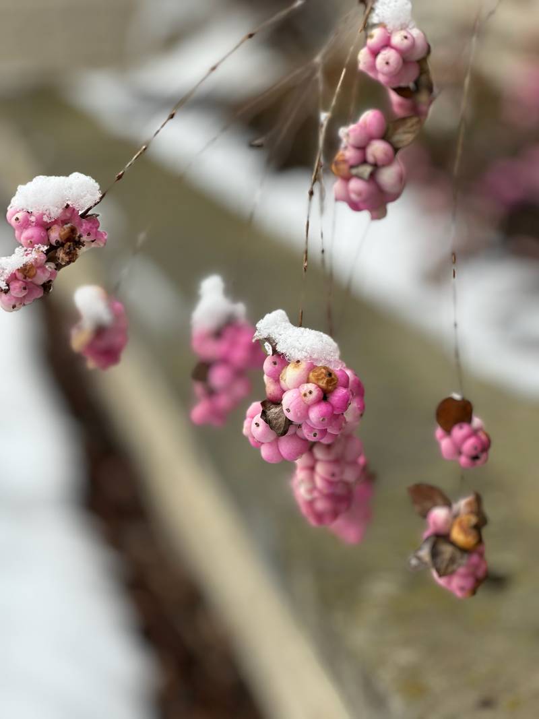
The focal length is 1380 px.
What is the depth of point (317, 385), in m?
0.32
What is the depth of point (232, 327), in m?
0.42
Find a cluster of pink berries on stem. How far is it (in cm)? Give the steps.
Position in the image: (312, 422)
Edge pixels: (279, 310), (348, 540)
Span in the image = √((348 − 279)² + (540 − 310)²) = 240 px
Physical span ≈ 5.8 cm
Distance from the camera = focal length × physical span / span in the image = 1380 × 5.8 / 240 = 33.4 cm
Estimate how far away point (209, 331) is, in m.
0.42
